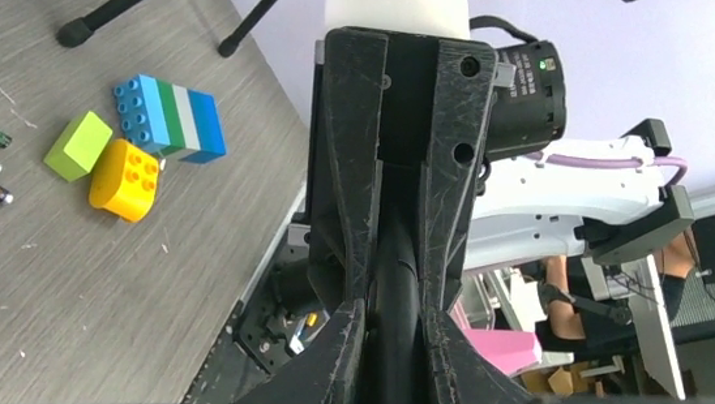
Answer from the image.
From the viewpoint of this photo, the point at x=146, y=379 is 46.2 centimetres away.
From the point at x=412, y=364 to the point at x=249, y=266 it is 53.0 centimetres.
The distance from the camera to the point at x=412, y=364 is 11.0 centimetres.
Looking at the point at x=249, y=266 and the point at x=625, y=233, what sits nearer the lens is the point at x=625, y=233.
The point at x=129, y=140 sits 51.9 centimetres from the camera.
Seen from the camera, the point at x=268, y=365 lies at a depth of 58.4 centimetres.
The estimated depth of the point at x=403, y=52 from the camera is 21.0 centimetres.
